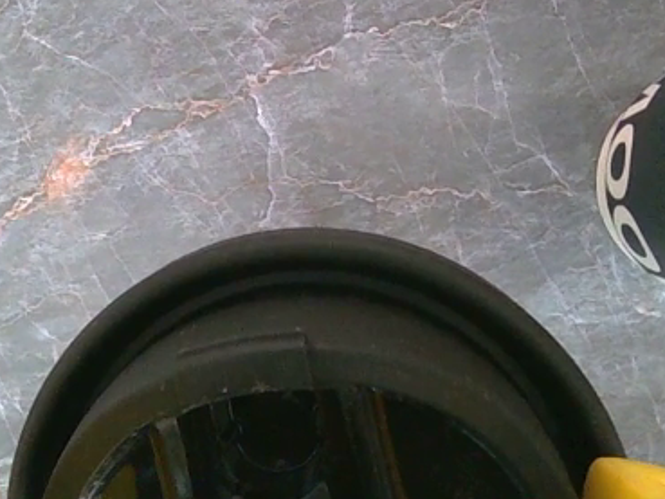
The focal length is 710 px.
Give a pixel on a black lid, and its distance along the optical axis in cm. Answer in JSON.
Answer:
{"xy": [307, 467], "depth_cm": 9.0}

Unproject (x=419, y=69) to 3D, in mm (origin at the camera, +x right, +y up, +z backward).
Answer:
(25, 53, -208)

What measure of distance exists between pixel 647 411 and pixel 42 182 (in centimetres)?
19.3

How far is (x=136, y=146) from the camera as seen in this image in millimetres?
207

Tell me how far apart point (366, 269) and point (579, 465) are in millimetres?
41

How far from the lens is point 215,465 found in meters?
0.091

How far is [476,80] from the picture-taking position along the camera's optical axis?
209 mm

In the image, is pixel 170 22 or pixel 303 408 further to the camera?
pixel 170 22

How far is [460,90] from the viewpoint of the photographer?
8.23 inches

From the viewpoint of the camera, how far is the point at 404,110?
0.209 metres

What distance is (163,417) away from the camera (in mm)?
81

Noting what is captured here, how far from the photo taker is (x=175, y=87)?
207 millimetres

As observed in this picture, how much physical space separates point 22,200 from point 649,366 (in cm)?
19.3

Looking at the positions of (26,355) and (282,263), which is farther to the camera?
(26,355)

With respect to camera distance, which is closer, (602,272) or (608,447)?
(608,447)

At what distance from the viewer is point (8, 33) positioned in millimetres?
205

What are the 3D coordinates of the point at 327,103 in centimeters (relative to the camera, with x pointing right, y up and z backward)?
(-0.2, 4.3, -20.8)

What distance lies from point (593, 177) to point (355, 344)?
0.153 metres
